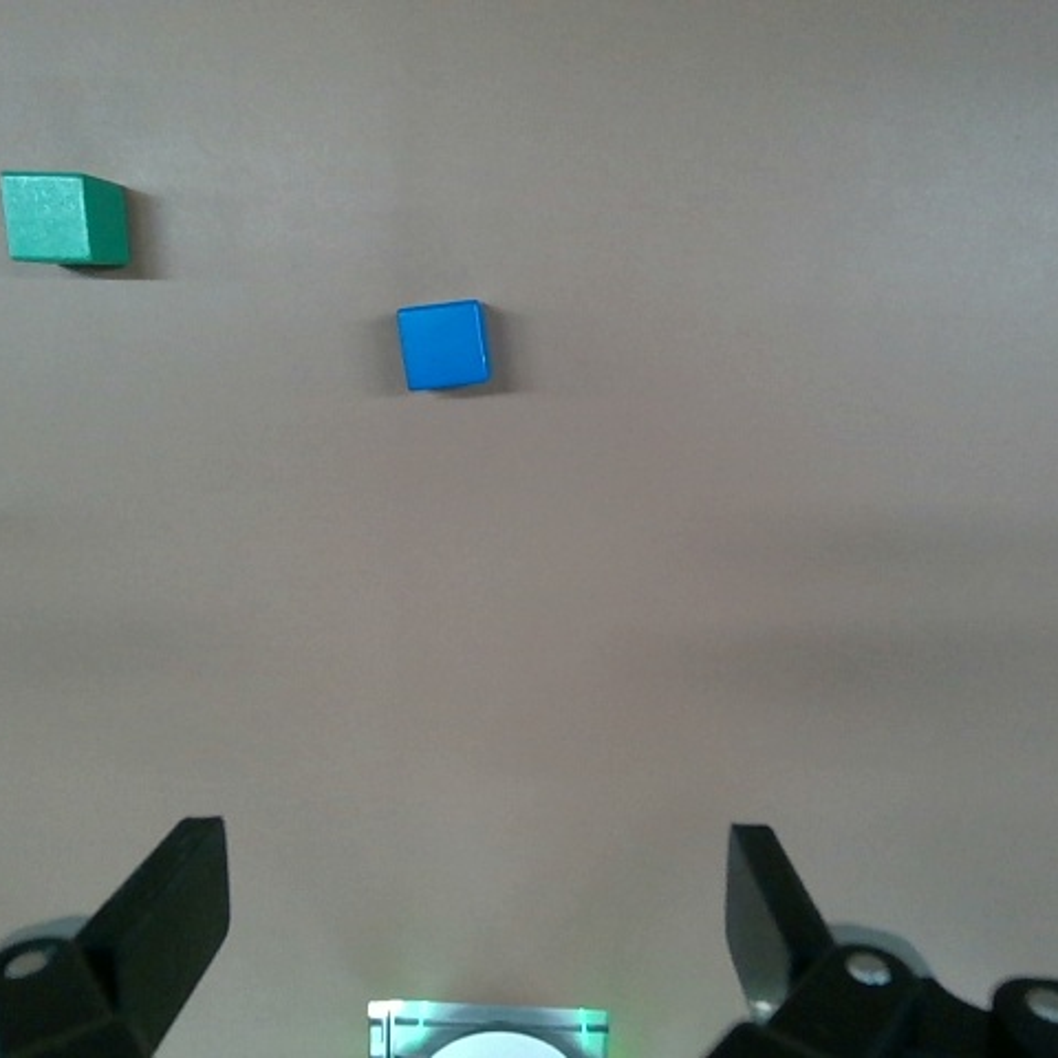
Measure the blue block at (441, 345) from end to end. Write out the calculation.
True span ≈ 5.2 cm
Opposite edges: (401, 351), (486, 340)
Span in the image = √((486 - 401)² + (351 - 340)²) = 86 px
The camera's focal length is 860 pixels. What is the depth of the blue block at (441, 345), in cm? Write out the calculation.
Distance = focal length · true span / span in the image = 860 · 5.2 / 86 = 52.0 cm
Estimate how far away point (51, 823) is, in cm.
64.7
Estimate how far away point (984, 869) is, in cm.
66.1
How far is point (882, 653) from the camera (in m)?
0.617
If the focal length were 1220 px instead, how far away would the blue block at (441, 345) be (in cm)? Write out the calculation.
Distance = focal length · true span / span in the image = 1220 · 5.2 / 86 = 73.8 cm
